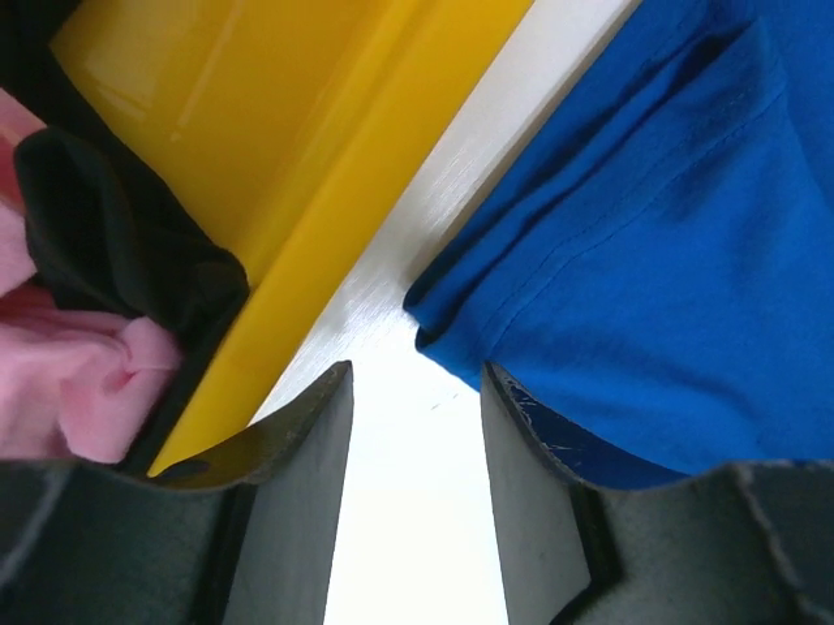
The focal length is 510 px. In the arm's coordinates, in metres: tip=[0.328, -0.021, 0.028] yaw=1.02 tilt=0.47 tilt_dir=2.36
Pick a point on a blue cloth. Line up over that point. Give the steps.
Blue cloth: at (644, 267)
Going straight down, the gripper lands at: (408, 347)
Offset right in the image: about 0.072 m
Offset up in the image: about 0.026 m
Image right, in the arm's axes = (cos(yaw), sin(yaw)) = (cos(1.02), sin(1.02)) = (0.523, 0.852)
Image up, in the arm's axes = (-sin(yaw), cos(yaw)) = (-0.852, 0.523)
Move = offset right * image right + offset up * image up = 0.072 * (0.523, 0.852) + 0.026 * (-0.852, 0.523) = (0.016, 0.075) m
New position = tip + move = (0.328, -0.021) + (0.016, 0.075) = (0.344, 0.054) m
Length of the move = sqrt(0.016^2 + 0.075^2) = 0.077 m
Lined up before moving (within 0.02 m)? 0.077 >= 0.02, so no
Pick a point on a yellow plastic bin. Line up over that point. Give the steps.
Yellow plastic bin: at (288, 117)
Going straight down, the gripper lands at: (408, 347)
Offset right in the image: about -0.030 m
Offset up in the image: about 0.071 m
Image right, in the arm's axes = (cos(yaw), sin(yaw)) = (cos(1.02), sin(1.02)) = (0.523, 0.852)
Image up, in the arm's axes = (-sin(yaw), cos(yaw)) = (-0.852, 0.523)
Move = offset right * image right + offset up * image up = -0.030 * (0.523, 0.852) + 0.071 * (-0.852, 0.523) = (-0.076, 0.012) m
New position = tip + move = (0.328, -0.021) + (-0.076, 0.012) = (0.252, -0.009) m
Length of the move = sqrt((-0.076)^2 + 0.012^2) = 0.077 m
Lined up before moving (within 0.02 m)? 0.077 >= 0.02, so no
